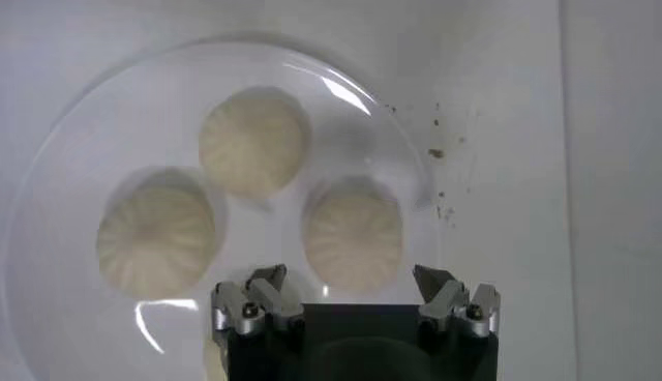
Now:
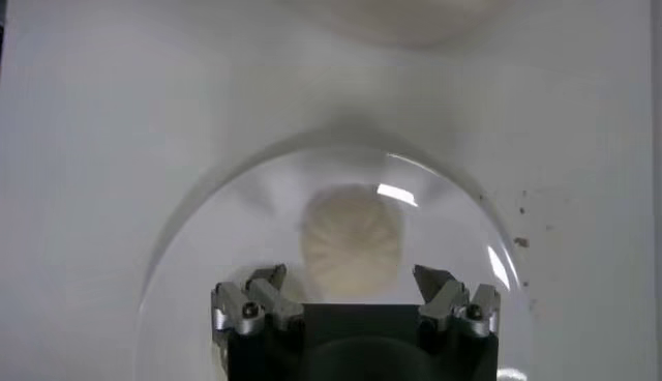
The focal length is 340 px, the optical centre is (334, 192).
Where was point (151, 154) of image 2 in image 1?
[27, 54]
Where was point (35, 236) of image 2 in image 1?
out of view
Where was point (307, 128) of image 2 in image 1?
[202, 35]
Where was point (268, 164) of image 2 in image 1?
[154, 63]
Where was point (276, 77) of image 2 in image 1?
out of view
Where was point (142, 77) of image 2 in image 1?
out of view
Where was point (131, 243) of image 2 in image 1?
[4, 147]
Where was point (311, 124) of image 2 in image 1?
[207, 31]
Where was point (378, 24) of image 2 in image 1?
out of view
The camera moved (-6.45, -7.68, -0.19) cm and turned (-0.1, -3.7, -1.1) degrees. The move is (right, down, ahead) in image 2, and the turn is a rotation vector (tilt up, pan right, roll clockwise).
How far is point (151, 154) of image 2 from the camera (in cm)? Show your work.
Same point in image 1: (27, 54)
Lens distortion: small
Corrected for the turn = (27, 54) rotated by (0.1, 3.7, 1.1) degrees = (67, 55)
Parallax in y = 55 - 154 = -99 px
Pixels from centre = 55 - 192 = -137 px
Depth = (focal length * move down - pixels from centre * move ahead) / parallax = (340 * (-7.68) - (-137) * (-0.19)) / (-99) = (-2611.2 - 26.03) / (-99) = -2637.23 / (-99) = 26.6 cm
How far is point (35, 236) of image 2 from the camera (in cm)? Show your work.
Same point in image 1: out of view, so can't triangulate
Estimated depth ≈ 24.9 cm
